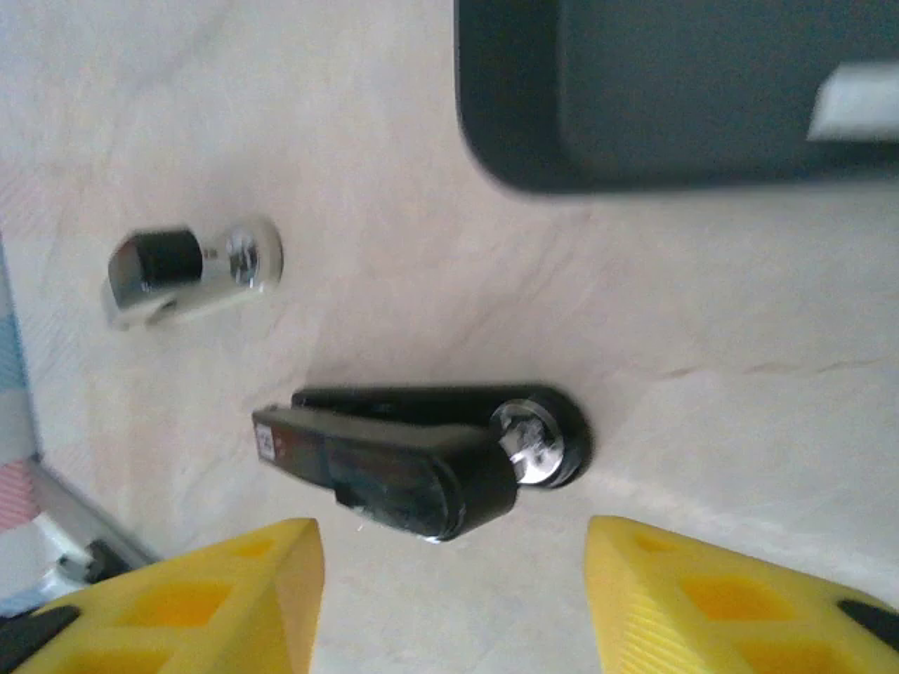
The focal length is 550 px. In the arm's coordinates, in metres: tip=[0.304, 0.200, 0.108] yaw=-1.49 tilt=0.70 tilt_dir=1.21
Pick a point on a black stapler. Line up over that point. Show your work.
Black stapler: pixel (409, 472)
Where the gripper would land: (643, 405)
Gap right in the image ≈ -0.044 m
Gap up in the image ≈ -0.011 m
Image right, in the arm's axes = (cos(yaw), sin(yaw)) = (cos(-1.49), sin(-1.49)) = (0.081, -0.997)
Image up, in the arm's axes = (-sin(yaw), cos(yaw)) = (0.997, 0.081)
Move = gap right × image right + gap up × image up = -0.044 × (0.081, -0.997) + (-0.011) × (0.997, 0.081) = (-0.015, 0.043) m
New position = tip + move = (0.304, 0.200) + (-0.015, 0.043) = (0.289, 0.243) m
Distance to move = √((-0.015)² + 0.043²) = 0.046 m
Lined up already (within 0.02 m)? 0.046 ≥ 0.02, so no
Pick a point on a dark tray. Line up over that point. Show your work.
Dark tray: pixel (519, 127)
Where the gripper would land: (643, 405)
Gap right in the image ≈ -0.031 m
Gap up in the image ≈ 0.082 m
Image right, in the arm's axes = (cos(yaw), sin(yaw)) = (cos(-1.49), sin(-1.49)) = (0.081, -0.997)
Image up, in the arm's axes = (-sin(yaw), cos(yaw)) = (0.997, 0.081)
Move = gap right × image right + gap up × image up = -0.031 × (0.081, -0.997) + 0.082 × (0.997, 0.081) = (0.079, 0.038) m
New position = tip + move = (0.304, 0.200) + (0.079, 0.038) = (0.383, 0.238) m
Distance to move = √(0.079² + 0.038²) = 0.088 m
Lined up already (within 0.02 m)? 0.088 ≥ 0.02, so no
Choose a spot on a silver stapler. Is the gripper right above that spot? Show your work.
Silver stapler: pixel (190, 268)
Where the gripper would land: (643, 405)
Gap right in the image ≈ -0.186 m
Gap up in the image ≈ 0.040 m
Image right, in the arm's axes = (cos(yaw), sin(yaw)) = (cos(-1.49), sin(-1.49)) = (0.081, -0.997)
Image up, in the arm's axes = (-sin(yaw), cos(yaw)) = (0.997, 0.081)
Move = gap right × image right + gap up × image up = -0.186 × (0.081, -0.997) + 0.040 × (0.997, 0.081) = (0.025, 0.189) m
New position = tip + move = (0.304, 0.200) + (0.025, 0.189) = (0.329, 0.389) m
Distance to move = √(0.025² + 0.189²) = 0.191 m
Lined up (within 0.02 m)? 0.191 ≥ 0.02, so no
